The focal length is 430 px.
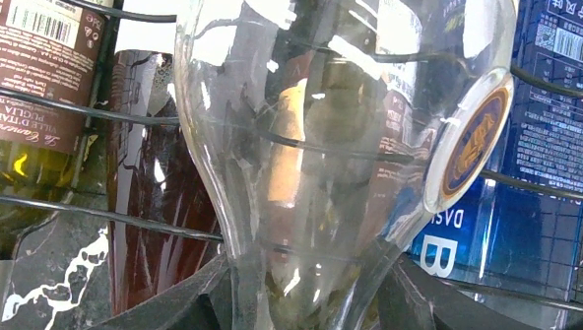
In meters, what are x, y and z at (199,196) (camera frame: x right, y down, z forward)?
(-0.047, 0.016, 0.220)

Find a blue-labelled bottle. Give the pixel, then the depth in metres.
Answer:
(530, 104), 0.188 metres

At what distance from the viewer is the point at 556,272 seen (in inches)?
7.26

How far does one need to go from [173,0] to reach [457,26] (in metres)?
0.156

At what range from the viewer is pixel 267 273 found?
0.097 m

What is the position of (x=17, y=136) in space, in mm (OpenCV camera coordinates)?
(-133, -13, 217)

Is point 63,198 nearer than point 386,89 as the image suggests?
No

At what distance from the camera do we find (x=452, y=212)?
19.5 centimetres

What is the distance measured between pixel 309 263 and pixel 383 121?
0.034 meters

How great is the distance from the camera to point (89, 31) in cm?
23.7

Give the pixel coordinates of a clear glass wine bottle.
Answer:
[333,104]

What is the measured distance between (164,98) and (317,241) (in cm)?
14.3

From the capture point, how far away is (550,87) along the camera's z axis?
0.186m

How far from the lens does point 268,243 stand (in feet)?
0.310

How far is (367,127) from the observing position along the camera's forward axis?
3.36 inches

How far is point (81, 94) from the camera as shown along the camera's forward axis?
0.238 metres

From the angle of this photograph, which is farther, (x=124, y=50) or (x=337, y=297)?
(x=124, y=50)

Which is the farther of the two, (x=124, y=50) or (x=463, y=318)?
(x=124, y=50)

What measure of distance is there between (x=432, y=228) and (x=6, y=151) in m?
0.211
